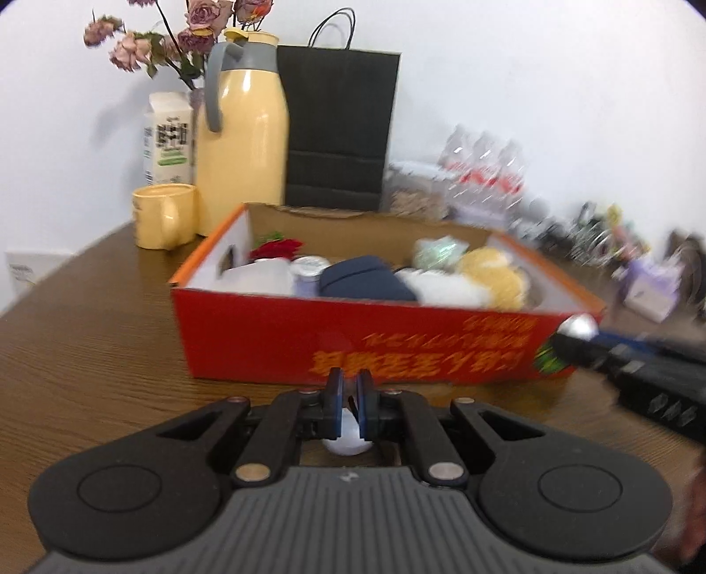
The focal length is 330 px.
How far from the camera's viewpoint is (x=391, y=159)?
65.5 centimetres

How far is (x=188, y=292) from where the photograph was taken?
0.566 ft

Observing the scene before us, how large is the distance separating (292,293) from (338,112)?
422 mm

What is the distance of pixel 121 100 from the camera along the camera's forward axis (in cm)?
53.8

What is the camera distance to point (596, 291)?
48.6cm

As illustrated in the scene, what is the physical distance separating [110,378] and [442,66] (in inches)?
29.65

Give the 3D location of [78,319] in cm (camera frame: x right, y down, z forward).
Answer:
(-26.5, 2.3, 24.0)

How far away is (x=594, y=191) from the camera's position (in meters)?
0.678

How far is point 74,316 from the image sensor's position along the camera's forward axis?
9.49 inches

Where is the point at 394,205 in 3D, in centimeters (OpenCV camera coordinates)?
(7.8, -16.2, 57.7)

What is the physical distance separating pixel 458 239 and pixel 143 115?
28.50 inches

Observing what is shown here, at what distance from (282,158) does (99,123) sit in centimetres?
57.2

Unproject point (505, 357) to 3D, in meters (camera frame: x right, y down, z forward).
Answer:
(0.115, 0.046, 0.223)

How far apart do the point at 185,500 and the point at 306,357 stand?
157 mm

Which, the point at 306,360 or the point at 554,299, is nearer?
the point at 306,360

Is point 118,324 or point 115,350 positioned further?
point 118,324

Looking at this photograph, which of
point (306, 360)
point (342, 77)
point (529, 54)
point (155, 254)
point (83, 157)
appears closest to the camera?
point (306, 360)

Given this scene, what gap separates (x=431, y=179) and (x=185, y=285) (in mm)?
468

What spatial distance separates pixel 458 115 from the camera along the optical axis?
1.998 feet

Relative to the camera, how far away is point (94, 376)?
0.186 metres

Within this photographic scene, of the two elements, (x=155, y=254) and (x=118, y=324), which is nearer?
(x=118, y=324)

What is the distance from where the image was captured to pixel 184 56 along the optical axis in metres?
0.428

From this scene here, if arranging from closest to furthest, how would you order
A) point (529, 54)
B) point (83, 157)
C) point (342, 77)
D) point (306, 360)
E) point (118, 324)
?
1. point (306, 360)
2. point (118, 324)
3. point (342, 77)
4. point (529, 54)
5. point (83, 157)
